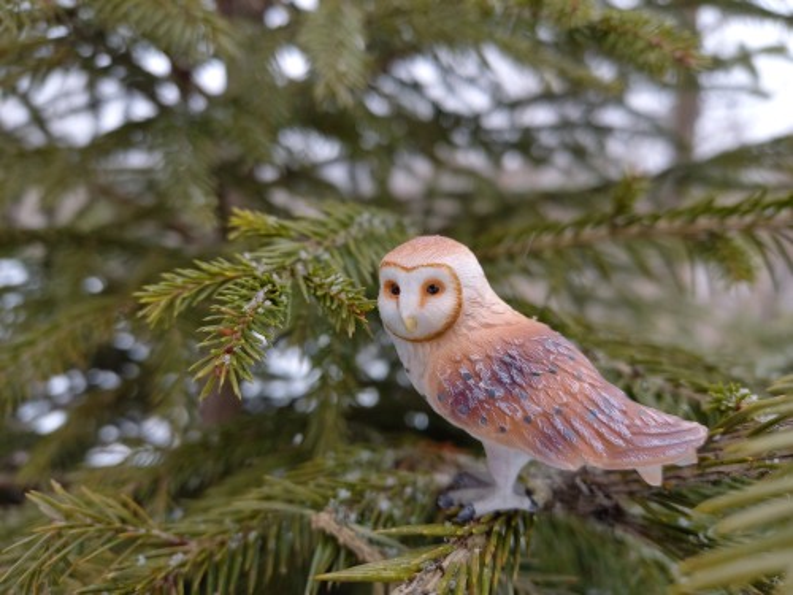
Prompt: How much distance separates the camera from the owl figurine in millimetres? Leave out the unit.
Response: 171

